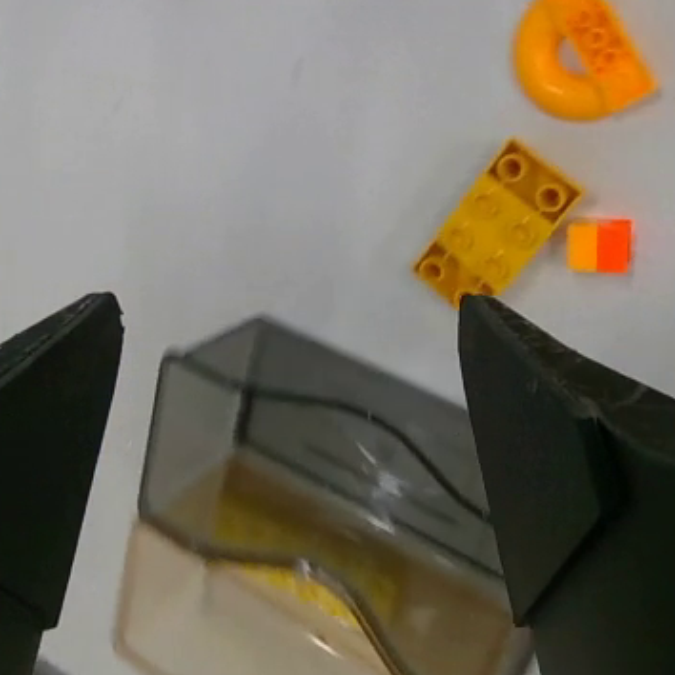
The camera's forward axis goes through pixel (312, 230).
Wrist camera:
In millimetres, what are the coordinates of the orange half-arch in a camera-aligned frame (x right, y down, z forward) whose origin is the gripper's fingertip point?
[94, -76, 96]

